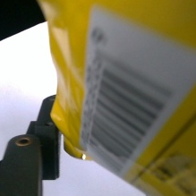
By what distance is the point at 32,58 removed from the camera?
1.058 ft

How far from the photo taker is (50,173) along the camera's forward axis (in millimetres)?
82

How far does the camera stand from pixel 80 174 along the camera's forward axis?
0.636 feet

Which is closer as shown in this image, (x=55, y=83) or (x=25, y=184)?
(x=25, y=184)

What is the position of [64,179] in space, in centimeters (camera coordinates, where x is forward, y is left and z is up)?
(19.1, 3.3, -8.2)

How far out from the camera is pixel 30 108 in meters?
0.253

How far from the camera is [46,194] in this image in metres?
0.183

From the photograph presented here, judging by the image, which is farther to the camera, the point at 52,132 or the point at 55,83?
the point at 55,83

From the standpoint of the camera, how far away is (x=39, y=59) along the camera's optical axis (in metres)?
0.318

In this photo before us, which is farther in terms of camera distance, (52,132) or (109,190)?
(109,190)

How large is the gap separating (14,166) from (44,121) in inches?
1.24

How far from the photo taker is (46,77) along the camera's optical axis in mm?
289

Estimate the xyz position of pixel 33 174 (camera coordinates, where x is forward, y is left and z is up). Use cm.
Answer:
(6.1, 2.1, -2.5)

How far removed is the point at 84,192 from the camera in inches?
7.18

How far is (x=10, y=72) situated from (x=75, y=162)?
0.634ft

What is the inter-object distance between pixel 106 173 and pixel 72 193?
0.128ft

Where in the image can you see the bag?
(149, 83)
